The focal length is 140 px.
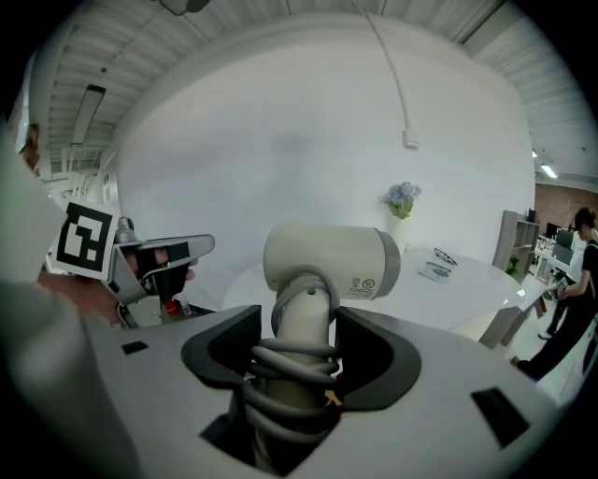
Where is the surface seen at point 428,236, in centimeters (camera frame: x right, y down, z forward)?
(75.2, -2.0, 64.3)

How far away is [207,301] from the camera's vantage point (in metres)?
1.084

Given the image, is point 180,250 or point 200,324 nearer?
point 200,324

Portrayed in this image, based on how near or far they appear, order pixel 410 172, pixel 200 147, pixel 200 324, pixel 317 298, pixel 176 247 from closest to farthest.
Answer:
pixel 200 324 → pixel 317 298 → pixel 176 247 → pixel 410 172 → pixel 200 147

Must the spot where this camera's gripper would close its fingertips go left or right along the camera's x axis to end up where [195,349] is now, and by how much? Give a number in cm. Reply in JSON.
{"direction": "left", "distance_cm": 3.9}

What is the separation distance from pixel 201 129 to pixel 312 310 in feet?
3.795

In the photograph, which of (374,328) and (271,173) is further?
(271,173)

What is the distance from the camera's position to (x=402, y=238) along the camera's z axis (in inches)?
21.23

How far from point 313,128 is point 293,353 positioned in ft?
2.701

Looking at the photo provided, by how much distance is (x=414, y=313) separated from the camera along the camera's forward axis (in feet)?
0.885

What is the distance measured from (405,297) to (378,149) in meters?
0.669

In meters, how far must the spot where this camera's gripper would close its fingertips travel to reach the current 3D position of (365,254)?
0.075

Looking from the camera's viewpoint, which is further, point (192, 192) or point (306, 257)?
point (192, 192)

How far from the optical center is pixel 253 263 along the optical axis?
0.874 metres

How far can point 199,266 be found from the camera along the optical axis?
976 millimetres

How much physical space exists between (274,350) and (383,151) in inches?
33.12

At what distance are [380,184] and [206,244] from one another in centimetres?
76.1

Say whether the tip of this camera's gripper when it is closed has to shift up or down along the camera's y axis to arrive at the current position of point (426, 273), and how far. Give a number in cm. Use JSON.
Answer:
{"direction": "down", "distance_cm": 7.3}

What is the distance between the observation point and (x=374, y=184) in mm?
631

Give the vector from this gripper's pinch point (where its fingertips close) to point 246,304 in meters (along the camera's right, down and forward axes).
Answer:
(-0.139, 0.129, 0.257)

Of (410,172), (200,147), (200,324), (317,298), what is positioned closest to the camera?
(200,324)

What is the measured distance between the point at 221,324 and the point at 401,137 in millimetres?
933

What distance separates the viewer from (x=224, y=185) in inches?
29.84

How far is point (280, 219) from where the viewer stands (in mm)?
762

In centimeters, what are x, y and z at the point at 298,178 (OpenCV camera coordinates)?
(0.3, -31.4, 68.5)

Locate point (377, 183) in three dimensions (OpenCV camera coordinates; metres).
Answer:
(0.396, -0.281, 0.627)

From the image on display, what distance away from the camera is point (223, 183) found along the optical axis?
0.756 metres
